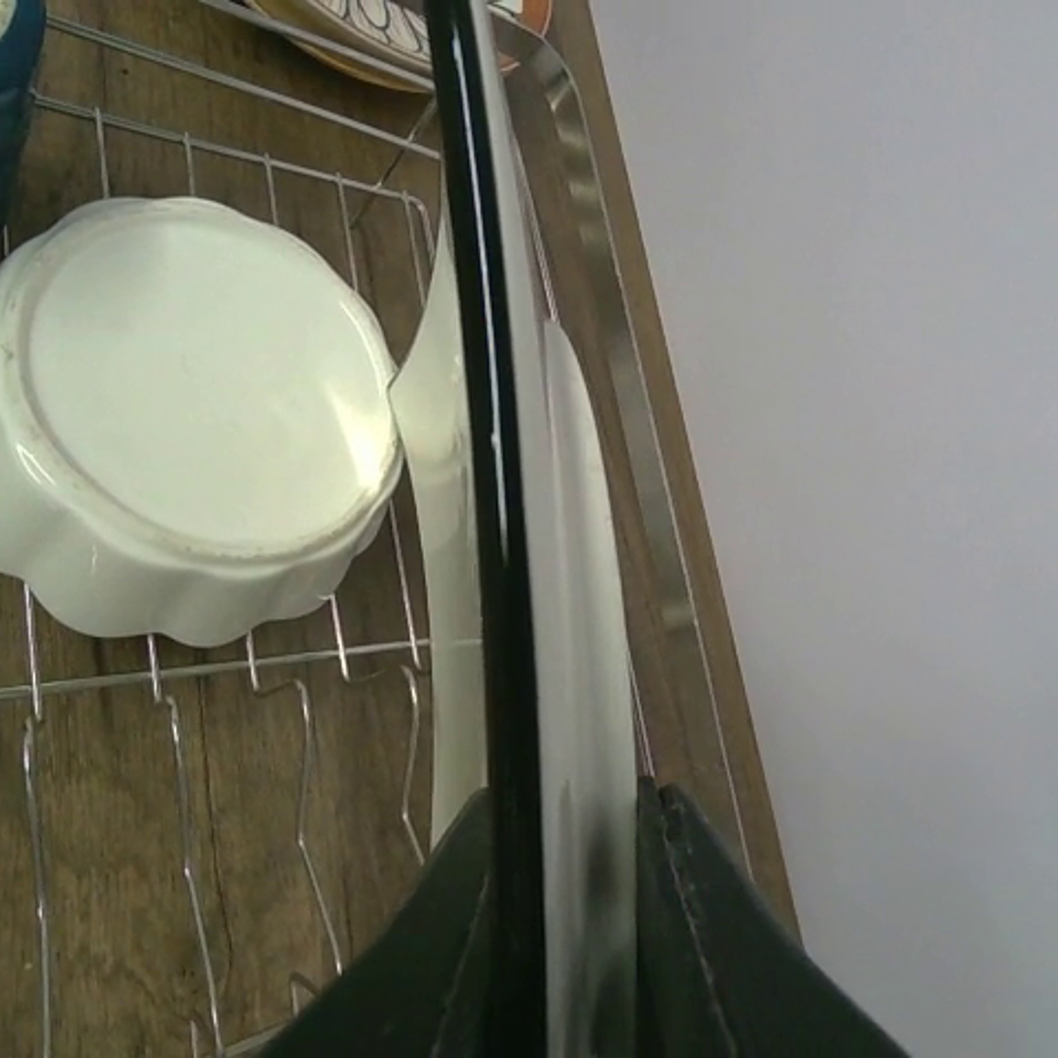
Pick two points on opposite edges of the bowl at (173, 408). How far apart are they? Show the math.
Real size: about 13.4 cm
Edges: (36, 597), (294, 237)
Size in the image = sqrt((294 - 36)^2 + (597 - 237)^2) = 443 px
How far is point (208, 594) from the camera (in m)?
0.24
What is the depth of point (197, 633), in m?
0.25
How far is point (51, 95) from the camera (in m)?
0.31
